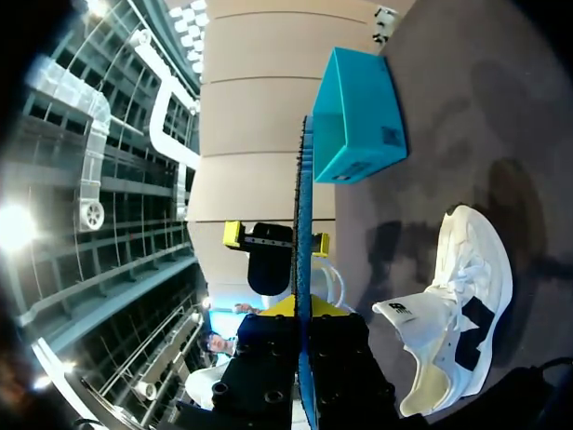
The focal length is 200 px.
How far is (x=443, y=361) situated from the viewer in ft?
0.35

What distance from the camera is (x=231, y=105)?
1.67m

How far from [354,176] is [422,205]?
0.903 feet

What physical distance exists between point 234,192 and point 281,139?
685 mm

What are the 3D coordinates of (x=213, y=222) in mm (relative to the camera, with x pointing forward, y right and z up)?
(1630, -640, -64)

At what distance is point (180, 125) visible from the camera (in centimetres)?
561.8

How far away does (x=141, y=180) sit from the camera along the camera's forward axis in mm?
4621

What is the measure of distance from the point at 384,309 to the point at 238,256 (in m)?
1.75

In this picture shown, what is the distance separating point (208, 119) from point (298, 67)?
102.0 cm

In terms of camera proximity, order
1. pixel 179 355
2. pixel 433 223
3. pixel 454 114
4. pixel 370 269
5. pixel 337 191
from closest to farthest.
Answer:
1. pixel 454 114
2. pixel 433 223
3. pixel 370 269
4. pixel 337 191
5. pixel 179 355

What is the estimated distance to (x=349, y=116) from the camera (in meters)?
0.33

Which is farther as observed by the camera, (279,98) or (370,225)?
(279,98)

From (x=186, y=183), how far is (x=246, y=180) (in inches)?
232.92

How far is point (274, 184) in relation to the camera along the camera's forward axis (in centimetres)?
174.7

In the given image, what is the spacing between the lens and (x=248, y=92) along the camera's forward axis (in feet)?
5.34

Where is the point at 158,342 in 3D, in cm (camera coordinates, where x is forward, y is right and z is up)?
(455.4, -453.1, -423.8)

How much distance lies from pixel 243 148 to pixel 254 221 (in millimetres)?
768

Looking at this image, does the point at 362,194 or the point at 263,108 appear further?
the point at 263,108

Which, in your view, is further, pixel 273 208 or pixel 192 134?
pixel 192 134

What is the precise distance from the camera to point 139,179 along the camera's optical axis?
14.757 ft

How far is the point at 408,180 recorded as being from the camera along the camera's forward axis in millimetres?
344

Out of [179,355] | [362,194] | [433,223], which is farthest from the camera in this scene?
[179,355]

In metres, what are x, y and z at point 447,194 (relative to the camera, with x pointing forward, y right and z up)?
(0.233, 0.255, 0.036)
